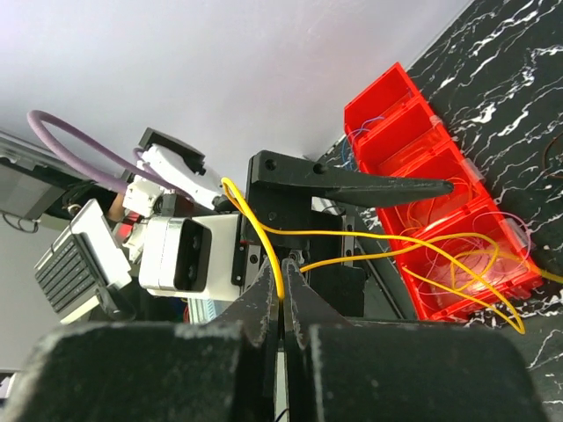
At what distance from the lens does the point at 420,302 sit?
0.52 m

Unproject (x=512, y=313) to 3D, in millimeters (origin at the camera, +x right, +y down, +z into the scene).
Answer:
(315, 137, 471)

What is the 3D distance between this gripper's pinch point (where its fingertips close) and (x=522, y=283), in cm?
39.4

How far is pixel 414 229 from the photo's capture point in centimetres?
61.1

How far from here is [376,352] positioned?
3.3cm

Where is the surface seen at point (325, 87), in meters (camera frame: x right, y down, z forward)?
(0.095, -0.302, 0.816)

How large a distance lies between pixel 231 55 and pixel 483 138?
0.51 metres

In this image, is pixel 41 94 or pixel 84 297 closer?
pixel 41 94

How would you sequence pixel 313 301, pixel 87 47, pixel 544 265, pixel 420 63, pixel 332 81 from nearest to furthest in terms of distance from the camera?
pixel 313 301 < pixel 544 265 < pixel 87 47 < pixel 420 63 < pixel 332 81

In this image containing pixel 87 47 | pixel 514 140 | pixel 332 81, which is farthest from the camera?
pixel 332 81

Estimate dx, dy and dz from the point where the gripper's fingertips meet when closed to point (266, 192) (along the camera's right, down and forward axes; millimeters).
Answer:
(-11, -35, 82)

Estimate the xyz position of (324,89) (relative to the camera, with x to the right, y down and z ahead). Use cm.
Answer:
(9.3, -29.9, 81.9)

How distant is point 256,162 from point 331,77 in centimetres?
65.6

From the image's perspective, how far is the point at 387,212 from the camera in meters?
0.63

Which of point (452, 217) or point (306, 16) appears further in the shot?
point (306, 16)

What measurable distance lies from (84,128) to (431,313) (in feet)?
2.49

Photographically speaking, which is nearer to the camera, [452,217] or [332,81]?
[452,217]

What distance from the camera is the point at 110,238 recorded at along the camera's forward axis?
73.3 centimetres

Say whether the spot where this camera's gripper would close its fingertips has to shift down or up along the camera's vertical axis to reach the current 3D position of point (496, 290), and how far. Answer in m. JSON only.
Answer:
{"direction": "down", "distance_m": 0.077}

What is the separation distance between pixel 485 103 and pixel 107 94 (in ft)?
2.37

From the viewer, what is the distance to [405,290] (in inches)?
23.92

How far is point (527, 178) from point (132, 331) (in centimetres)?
62.0

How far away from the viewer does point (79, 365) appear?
3.1cm

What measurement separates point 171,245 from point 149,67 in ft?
2.03

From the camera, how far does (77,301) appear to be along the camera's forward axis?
0.85 meters

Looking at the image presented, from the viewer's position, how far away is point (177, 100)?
74.2 cm

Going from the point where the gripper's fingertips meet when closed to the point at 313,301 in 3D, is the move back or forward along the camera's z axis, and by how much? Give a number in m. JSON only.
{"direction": "back", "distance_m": 0.055}
